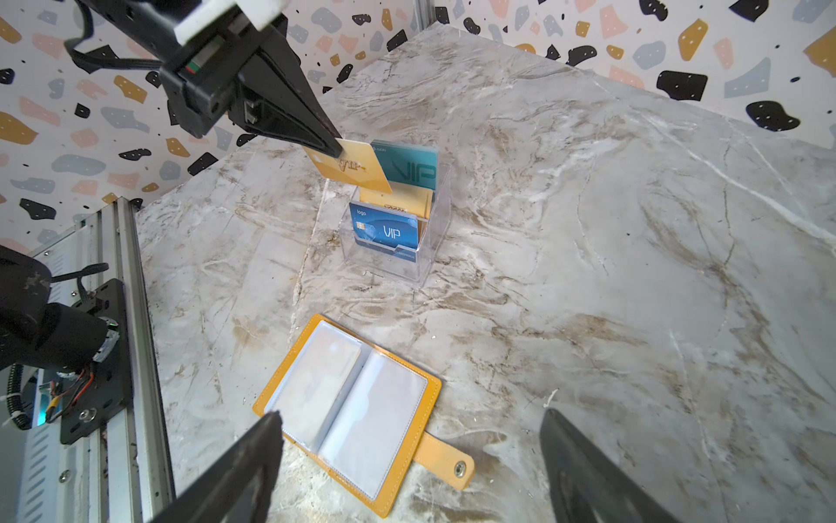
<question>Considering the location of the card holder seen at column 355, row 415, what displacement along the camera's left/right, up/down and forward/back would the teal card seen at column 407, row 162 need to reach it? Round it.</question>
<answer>0.05 m left, 0.23 m down, 0.07 m back</answer>
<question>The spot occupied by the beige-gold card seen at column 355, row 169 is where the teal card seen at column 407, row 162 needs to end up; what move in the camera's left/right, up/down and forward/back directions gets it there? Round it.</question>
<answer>0.04 m left, 0.03 m down, 0.07 m back</answer>
